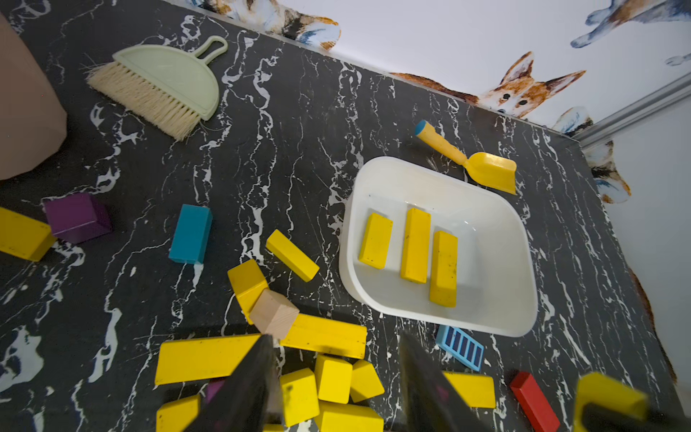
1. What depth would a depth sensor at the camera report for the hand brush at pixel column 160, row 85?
~11 in.
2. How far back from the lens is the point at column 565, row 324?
~15 in.
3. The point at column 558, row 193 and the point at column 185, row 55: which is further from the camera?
The point at column 558, row 193.
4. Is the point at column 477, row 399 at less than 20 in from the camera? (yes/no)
Yes.
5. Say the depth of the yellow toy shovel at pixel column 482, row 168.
~16 in.
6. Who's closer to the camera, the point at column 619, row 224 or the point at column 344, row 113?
The point at column 344, row 113.
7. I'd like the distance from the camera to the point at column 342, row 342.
~10 in.
